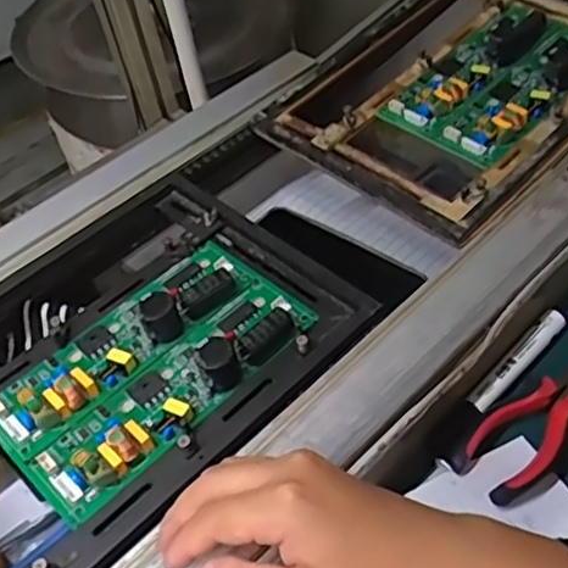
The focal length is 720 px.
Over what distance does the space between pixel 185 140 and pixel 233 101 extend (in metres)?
0.076

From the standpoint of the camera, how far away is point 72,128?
3.821 feet

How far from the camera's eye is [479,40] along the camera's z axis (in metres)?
0.661

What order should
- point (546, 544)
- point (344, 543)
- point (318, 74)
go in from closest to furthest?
point (344, 543) < point (546, 544) < point (318, 74)

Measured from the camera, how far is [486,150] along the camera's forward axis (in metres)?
0.571

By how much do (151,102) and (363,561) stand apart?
67.6 centimetres

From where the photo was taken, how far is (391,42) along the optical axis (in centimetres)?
69.7

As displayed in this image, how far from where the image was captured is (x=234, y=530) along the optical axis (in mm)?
300

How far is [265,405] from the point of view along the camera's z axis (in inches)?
16.85

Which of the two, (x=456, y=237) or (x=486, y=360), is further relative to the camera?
(x=456, y=237)

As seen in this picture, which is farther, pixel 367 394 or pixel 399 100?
pixel 399 100

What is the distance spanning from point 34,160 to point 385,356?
1915mm

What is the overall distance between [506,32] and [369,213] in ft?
0.660

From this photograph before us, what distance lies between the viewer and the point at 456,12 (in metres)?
0.725

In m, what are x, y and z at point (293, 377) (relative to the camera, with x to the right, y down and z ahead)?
(0.006, 0.057, 0.444)

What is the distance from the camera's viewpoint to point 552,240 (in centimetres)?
49.5

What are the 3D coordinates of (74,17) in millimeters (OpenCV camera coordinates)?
(-341, -436, 1208)

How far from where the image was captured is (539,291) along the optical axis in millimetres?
484

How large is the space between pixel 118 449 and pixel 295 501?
0.154m

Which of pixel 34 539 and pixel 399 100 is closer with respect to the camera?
pixel 34 539

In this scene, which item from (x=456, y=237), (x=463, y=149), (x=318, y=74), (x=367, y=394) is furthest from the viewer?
(x=318, y=74)

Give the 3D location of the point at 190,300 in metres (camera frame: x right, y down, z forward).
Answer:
(-0.062, 0.011, 0.483)

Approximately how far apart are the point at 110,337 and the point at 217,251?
0.099 meters
